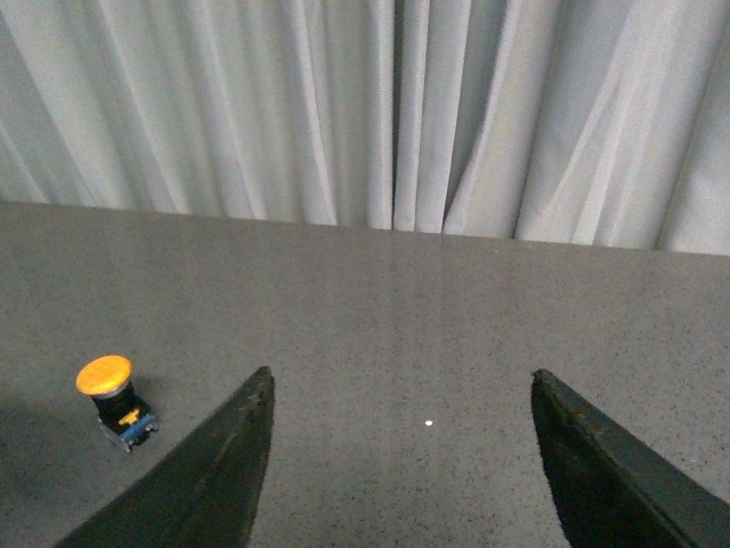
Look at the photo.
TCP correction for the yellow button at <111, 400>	19.5 centimetres to the left, 17.3 centimetres down.
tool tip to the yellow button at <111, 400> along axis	16.6 centimetres.
